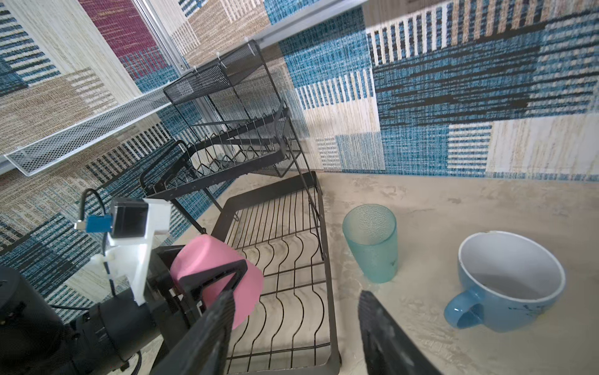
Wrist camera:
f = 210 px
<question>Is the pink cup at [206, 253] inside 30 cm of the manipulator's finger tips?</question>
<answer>yes</answer>
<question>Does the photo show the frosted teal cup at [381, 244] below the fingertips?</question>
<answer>no</answer>
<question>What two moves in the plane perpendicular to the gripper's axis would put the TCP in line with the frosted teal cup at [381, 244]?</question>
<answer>right: 11.7 cm, then down: 11.1 cm</answer>
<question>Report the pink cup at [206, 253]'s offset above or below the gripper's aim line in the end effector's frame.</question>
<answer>down: 8.5 cm</answer>
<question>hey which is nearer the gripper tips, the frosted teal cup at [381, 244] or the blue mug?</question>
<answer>the frosted teal cup</answer>
